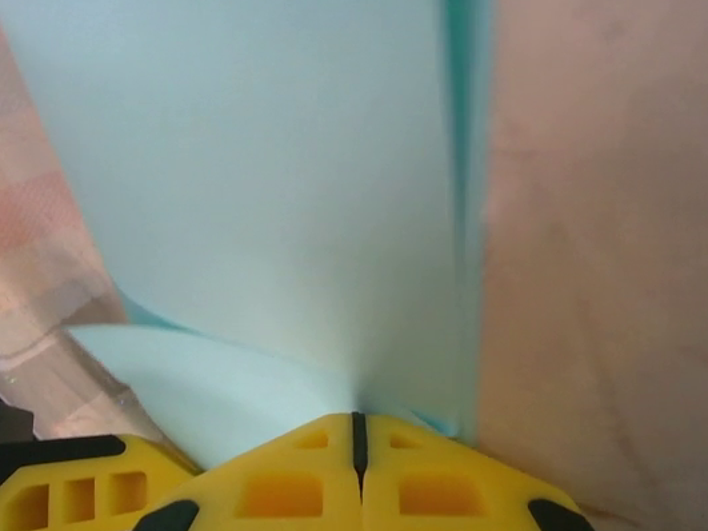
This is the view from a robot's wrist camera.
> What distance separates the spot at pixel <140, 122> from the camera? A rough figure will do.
Looks like 9 centimetres.
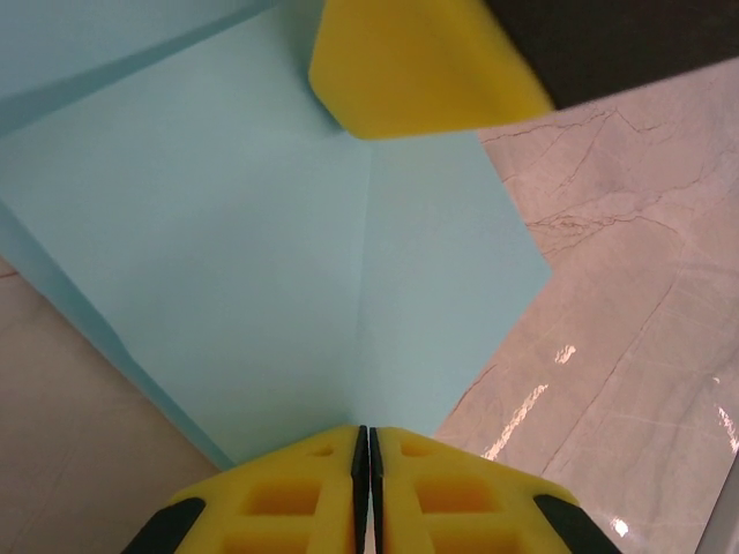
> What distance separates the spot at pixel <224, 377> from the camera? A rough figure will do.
Looks like 8 centimetres.
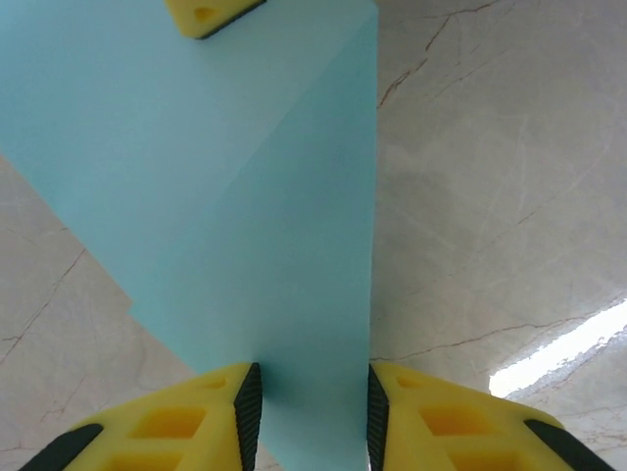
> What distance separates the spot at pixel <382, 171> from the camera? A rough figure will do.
Looks like 10 centimetres.
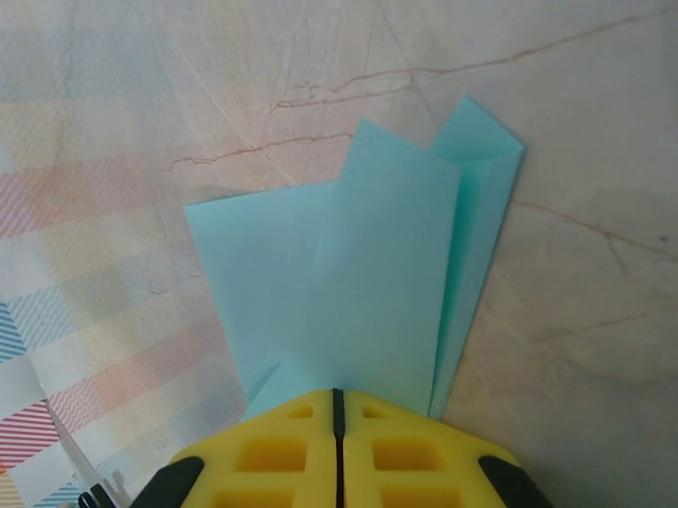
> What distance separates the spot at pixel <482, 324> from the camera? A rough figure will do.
Looks like 6 centimetres.
